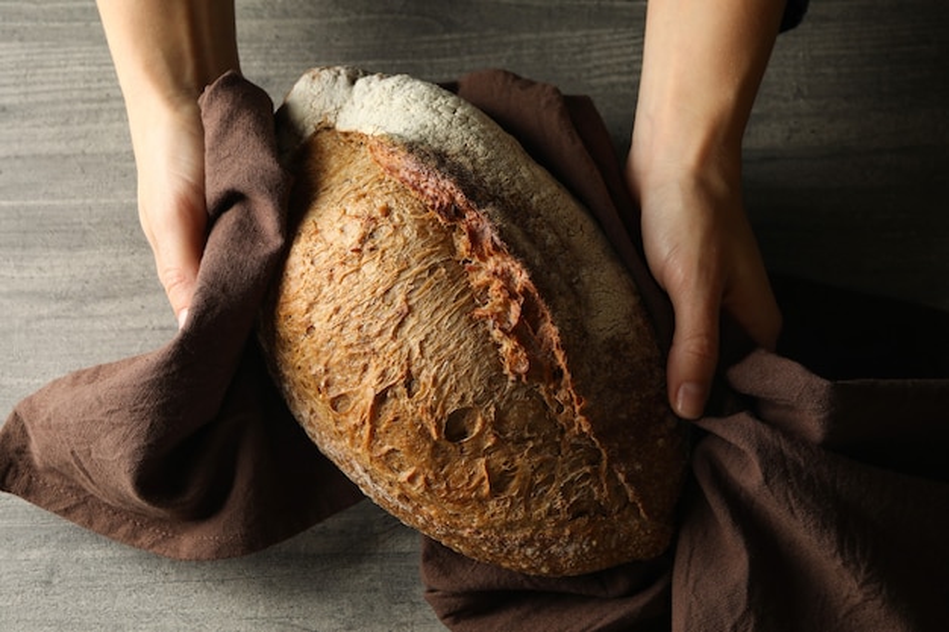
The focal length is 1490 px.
- How far into the scene is the crusty bread @ x=466, y=332, counting from the camera?
1) 1261 mm
2) 687 mm
- 2)
- Give your best guess for how wide the crusty bread @ x=466, y=332 is.
1) 108 mm
2) 164 mm
- 2)
- The crusty bread @ x=466, y=332 length?
1) 459 mm
2) 270 mm
3) 159 mm
4) 93 mm
- 2)
